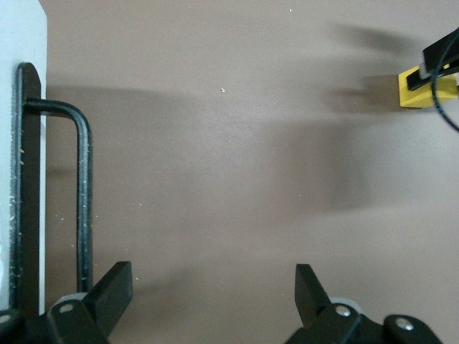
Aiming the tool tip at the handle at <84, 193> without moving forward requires 0.07 m to the left and 0.05 m up.
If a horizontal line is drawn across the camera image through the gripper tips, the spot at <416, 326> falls below it.
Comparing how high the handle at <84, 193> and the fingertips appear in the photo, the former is higher.
